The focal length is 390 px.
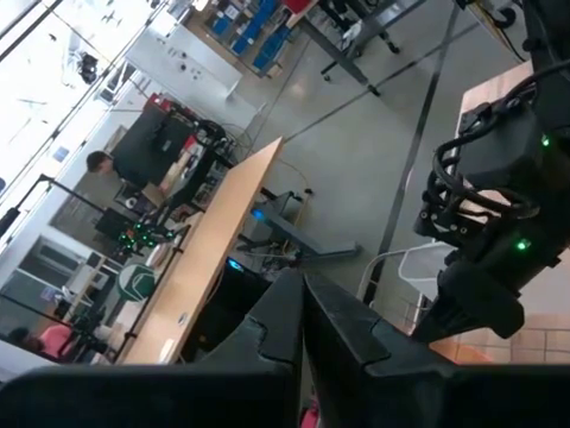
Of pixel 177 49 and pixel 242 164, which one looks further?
pixel 177 49

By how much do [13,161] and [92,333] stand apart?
2309mm

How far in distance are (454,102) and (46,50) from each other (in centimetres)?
394.4

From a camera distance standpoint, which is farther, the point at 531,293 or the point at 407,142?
the point at 407,142

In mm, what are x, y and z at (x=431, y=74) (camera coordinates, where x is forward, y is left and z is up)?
(2846, -1063, 1014)

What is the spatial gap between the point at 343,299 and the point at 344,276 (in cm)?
229.6

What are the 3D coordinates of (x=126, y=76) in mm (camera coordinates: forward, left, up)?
(4422, 1861, 1608)

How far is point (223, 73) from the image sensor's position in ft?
16.78

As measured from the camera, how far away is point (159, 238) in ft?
9.26

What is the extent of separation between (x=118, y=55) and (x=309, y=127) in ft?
7.63

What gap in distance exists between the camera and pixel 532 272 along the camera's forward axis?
0.34 m

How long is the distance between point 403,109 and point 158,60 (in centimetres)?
327.1

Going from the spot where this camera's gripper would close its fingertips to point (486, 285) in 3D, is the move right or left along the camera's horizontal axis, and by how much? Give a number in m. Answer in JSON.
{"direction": "right", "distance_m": 0.148}

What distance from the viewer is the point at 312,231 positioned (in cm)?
293.5

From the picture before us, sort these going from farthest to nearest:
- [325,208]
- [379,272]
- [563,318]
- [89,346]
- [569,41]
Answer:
[325,208] > [89,346] > [379,272] > [563,318] > [569,41]

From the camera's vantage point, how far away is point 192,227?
8.484 ft

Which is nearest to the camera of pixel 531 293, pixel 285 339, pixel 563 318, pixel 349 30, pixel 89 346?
pixel 285 339

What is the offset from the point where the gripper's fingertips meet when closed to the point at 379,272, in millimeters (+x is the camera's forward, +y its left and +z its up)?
(2002, -505, -299)

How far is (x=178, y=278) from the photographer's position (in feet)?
7.20

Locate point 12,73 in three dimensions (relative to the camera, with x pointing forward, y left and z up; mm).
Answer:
(3706, 2733, 1412)

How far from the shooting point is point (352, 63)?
3.30 meters

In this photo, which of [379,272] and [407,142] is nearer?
[379,272]

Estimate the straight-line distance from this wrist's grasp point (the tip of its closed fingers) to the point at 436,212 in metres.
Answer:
0.28

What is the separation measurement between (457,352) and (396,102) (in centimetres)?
272.9

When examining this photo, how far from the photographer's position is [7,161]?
3.71 meters

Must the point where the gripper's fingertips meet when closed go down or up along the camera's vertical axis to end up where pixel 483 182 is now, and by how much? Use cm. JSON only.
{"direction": "up", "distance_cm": 4.5}

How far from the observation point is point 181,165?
2.97m
